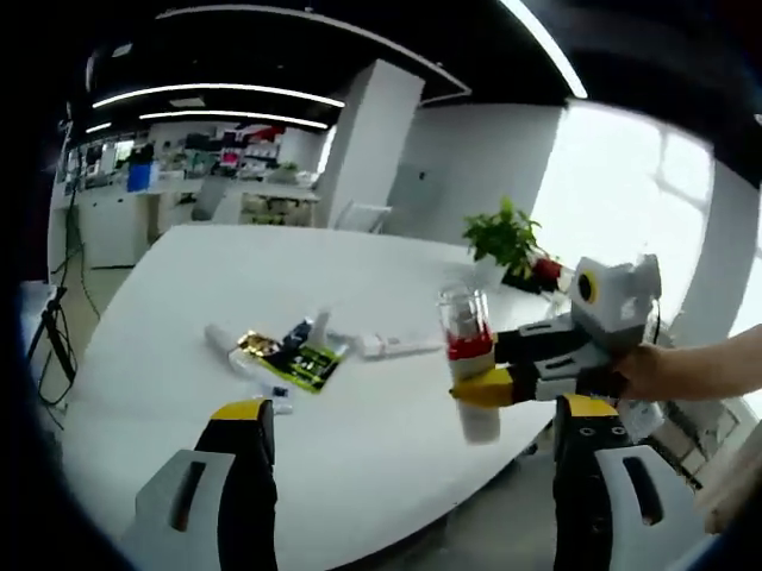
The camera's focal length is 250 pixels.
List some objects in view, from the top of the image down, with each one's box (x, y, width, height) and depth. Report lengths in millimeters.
1. green potted plant: [268, 162, 31, 22], 3569 mm
2. green potted plant: [463, 197, 76, 90], 980 mm
3. white chair: [333, 201, 59, 32], 1288 mm
4. white tube: [355, 334, 89, 24], 424 mm

